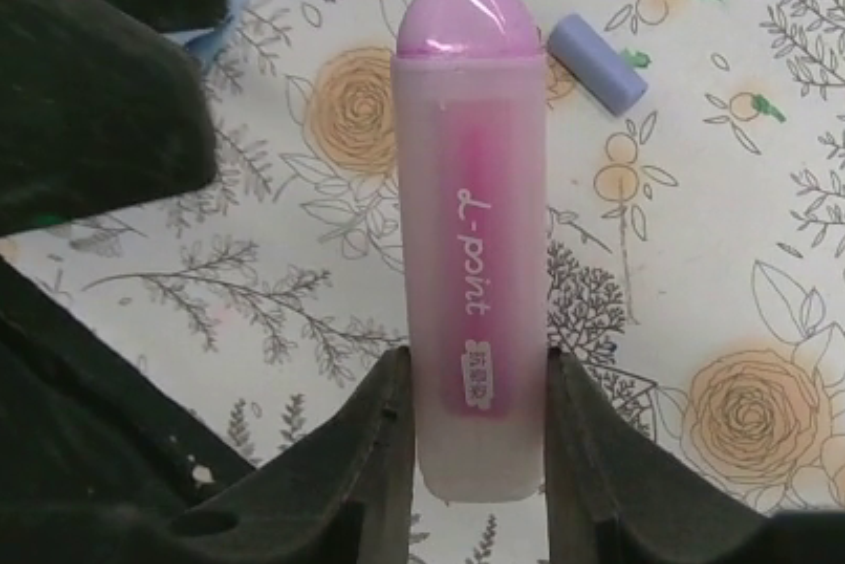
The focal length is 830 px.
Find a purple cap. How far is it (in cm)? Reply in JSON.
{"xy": [596, 63], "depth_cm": 23.4}
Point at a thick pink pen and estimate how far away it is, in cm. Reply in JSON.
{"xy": [472, 237], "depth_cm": 13.1}
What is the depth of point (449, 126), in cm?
12.5
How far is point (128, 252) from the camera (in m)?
0.27
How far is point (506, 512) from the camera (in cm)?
24.9
